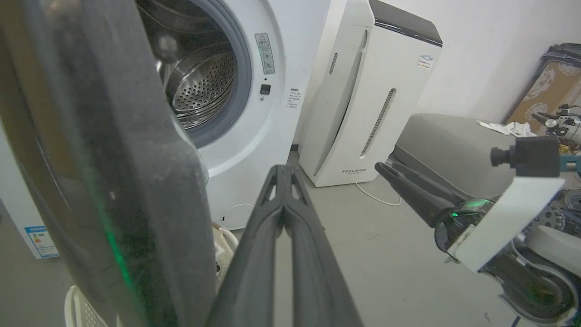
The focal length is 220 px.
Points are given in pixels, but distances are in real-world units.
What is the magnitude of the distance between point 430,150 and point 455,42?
588mm

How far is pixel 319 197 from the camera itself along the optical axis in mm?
996

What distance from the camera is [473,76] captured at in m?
1.341

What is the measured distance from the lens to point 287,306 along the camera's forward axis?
552mm

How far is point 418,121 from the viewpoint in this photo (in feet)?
4.244

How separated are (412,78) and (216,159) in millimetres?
739

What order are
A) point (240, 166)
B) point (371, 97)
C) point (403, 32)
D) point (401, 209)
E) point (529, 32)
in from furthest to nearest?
1. point (529, 32)
2. point (401, 209)
3. point (371, 97)
4. point (403, 32)
5. point (240, 166)

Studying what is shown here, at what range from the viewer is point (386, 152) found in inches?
41.11

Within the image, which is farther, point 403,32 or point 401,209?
point 401,209

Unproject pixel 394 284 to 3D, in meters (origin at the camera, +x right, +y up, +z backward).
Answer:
(0.347, -0.416, -0.710)

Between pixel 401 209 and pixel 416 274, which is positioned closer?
pixel 416 274

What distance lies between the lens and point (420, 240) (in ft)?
2.978

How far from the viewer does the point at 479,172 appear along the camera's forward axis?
1.022m

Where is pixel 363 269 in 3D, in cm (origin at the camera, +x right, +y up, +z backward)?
(25.2, -37.5, -73.5)

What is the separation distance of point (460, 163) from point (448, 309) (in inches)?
28.62

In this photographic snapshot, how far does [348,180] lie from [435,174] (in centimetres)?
53.7

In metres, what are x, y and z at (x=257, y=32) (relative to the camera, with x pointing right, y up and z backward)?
(-0.059, 0.244, -0.430)

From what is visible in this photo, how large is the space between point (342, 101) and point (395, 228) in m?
0.577

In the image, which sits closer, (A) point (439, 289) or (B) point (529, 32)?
(A) point (439, 289)

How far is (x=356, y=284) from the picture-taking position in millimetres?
684

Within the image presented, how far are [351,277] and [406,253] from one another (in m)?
0.283

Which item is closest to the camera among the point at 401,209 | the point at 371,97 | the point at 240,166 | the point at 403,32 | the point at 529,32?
the point at 240,166

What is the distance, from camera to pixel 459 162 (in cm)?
111.2
